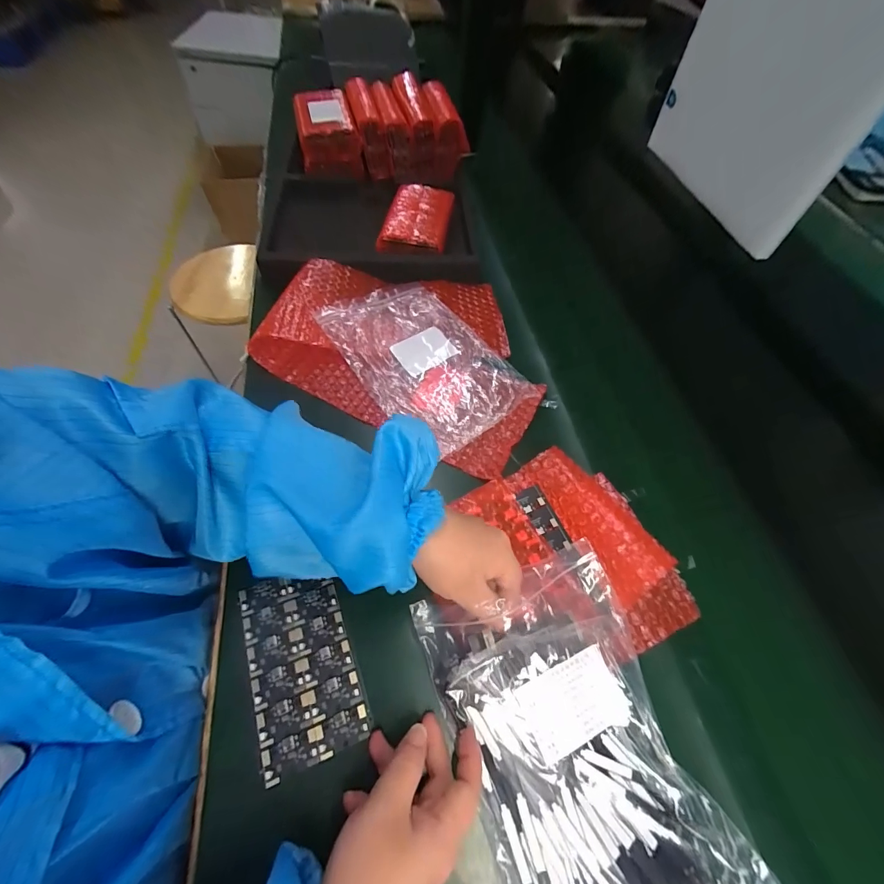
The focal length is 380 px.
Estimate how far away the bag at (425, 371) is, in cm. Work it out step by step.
Edges: (346, 301), (488, 431)
Actual span ≈ 22.5 cm
Apparent span = √((488 − 346)² + (431 − 301)²) = 193 px
Distance from the camera = focal length × actual span ÷ apparent span = 380 × 22.5 ÷ 193 = 44.3 cm
